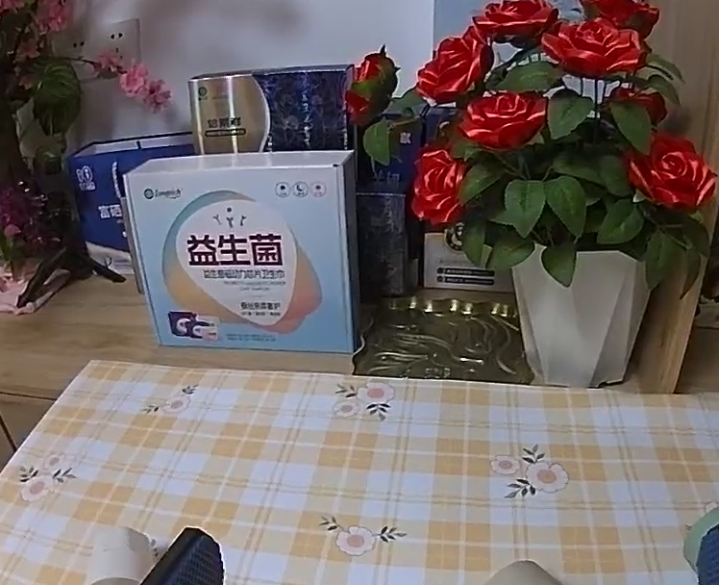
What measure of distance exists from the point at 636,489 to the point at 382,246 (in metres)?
0.472

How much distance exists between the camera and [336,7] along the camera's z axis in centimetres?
82.0

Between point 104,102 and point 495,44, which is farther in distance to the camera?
point 104,102

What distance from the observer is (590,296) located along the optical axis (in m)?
0.551

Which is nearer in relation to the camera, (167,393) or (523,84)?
(523,84)

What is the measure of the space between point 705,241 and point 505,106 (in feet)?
0.746

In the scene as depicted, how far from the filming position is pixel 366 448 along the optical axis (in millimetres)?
536

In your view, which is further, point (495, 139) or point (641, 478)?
point (641, 478)

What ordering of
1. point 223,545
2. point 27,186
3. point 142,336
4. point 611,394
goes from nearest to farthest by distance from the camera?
point 223,545, point 611,394, point 142,336, point 27,186

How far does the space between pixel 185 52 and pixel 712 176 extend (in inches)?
31.51

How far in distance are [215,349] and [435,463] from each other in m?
0.364

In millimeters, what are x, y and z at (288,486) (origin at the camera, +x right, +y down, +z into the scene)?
(-65, 166, 495)

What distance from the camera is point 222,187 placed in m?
0.662

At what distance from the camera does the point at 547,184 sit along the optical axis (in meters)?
0.435

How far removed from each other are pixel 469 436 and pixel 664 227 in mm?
267

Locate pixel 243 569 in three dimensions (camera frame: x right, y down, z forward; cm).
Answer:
(-9.6, 20.8, 41.6)

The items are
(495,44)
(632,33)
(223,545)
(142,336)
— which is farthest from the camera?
(142,336)

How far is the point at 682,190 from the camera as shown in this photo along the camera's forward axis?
0.420 metres

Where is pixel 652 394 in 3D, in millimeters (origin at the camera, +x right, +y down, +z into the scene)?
(309, 105, 566)

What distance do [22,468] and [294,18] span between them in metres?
0.709

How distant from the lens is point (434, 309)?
81.8 centimetres

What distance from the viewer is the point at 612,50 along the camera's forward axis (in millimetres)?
387

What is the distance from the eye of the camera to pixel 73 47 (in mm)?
917
